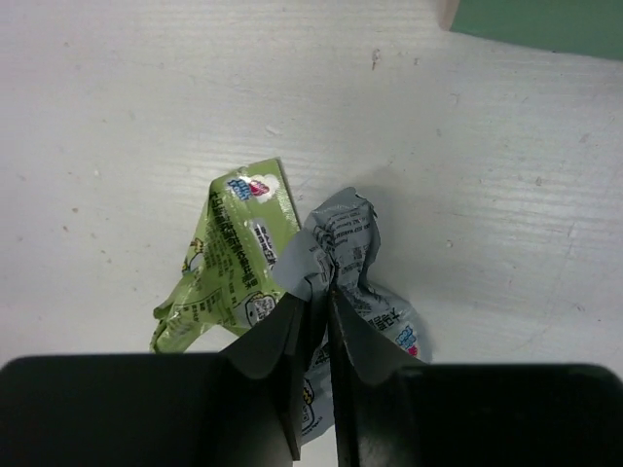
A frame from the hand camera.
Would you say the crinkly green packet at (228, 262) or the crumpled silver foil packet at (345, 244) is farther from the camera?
the crinkly green packet
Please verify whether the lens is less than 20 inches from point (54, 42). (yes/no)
yes
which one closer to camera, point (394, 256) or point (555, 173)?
point (555, 173)
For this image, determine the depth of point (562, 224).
5.8 inches
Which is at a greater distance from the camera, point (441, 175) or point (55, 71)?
point (55, 71)
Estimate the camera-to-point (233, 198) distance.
6.8 inches
